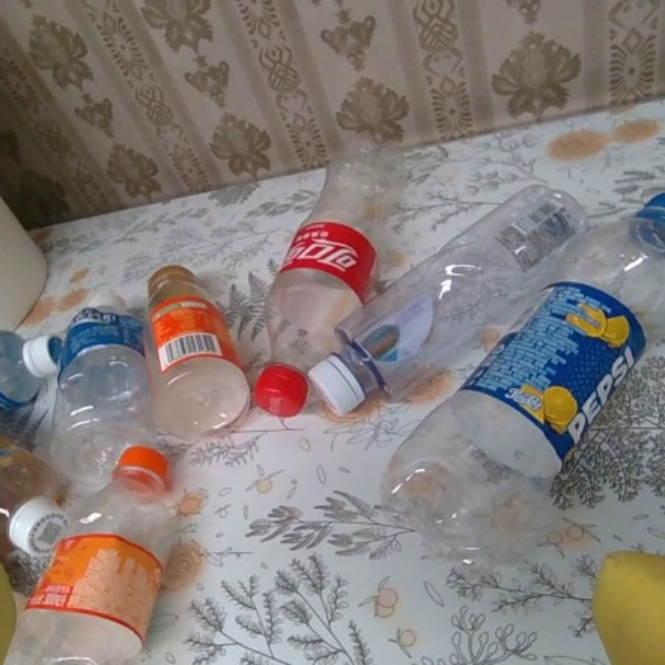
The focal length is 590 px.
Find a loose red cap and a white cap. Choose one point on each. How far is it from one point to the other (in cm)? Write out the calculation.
Loose red cap: at (280, 391), depth ≈ 33.1 cm
White cap: at (336, 385), depth ≈ 32.3 cm
Difference across the image ≈ 3.1 cm
Depth difference = 33.1 − 32.3 = 0.8 cm
Straight-line distance = √(difference across the image² + depth difference²) = √(3.1² + 0.8²) = 3.2 cm
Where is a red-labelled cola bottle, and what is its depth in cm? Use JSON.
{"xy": [322, 271], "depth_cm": 35.9}
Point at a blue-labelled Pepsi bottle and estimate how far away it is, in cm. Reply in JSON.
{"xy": [555, 376], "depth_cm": 25.4}
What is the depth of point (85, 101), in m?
0.607
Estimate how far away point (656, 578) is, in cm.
7.9
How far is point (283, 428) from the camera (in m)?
0.366
